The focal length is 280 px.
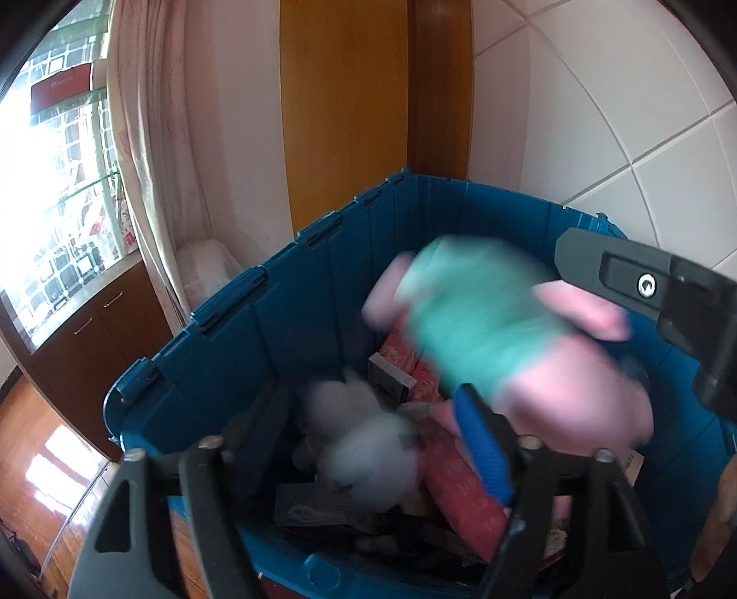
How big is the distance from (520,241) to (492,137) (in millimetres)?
275

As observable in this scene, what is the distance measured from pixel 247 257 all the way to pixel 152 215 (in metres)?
0.470

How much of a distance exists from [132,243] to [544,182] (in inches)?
61.43

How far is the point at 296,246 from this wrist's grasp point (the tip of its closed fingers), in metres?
0.134

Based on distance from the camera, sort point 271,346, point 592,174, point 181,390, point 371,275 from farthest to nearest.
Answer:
point 592,174 → point 371,275 → point 271,346 → point 181,390

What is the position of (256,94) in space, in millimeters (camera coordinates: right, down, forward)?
(-365, -708, 667)

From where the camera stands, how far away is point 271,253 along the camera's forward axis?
3.396 feet

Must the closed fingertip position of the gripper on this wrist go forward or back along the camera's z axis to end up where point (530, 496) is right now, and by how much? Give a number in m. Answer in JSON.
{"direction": "back", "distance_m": 0.080}

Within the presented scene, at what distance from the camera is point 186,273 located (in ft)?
2.808

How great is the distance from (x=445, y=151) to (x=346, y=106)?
0.740 feet

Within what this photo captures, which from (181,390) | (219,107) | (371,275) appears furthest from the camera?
(219,107)

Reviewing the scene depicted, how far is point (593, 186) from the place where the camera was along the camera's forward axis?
0.476m

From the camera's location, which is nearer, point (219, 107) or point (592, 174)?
point (592, 174)

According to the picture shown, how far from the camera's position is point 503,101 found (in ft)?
1.507

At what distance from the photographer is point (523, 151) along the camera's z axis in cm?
51.5

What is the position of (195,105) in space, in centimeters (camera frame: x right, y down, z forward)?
(-67.3, -80.6, 72.7)

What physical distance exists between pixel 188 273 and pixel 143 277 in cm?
27.8

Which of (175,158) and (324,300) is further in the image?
(175,158)

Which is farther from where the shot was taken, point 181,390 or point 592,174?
point 592,174

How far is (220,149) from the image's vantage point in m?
0.830

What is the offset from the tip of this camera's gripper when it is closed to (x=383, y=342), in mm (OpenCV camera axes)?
(24, 13, 312)

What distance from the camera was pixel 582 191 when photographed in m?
0.498

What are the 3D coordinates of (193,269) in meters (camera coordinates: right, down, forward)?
(-0.623, -0.150, 0.865)

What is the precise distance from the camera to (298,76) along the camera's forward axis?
1.480 feet

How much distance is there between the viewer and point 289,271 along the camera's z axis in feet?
0.690

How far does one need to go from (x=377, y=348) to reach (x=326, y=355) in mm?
153

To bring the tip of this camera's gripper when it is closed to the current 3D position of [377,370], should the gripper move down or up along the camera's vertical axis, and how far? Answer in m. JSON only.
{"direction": "down", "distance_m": 0.044}
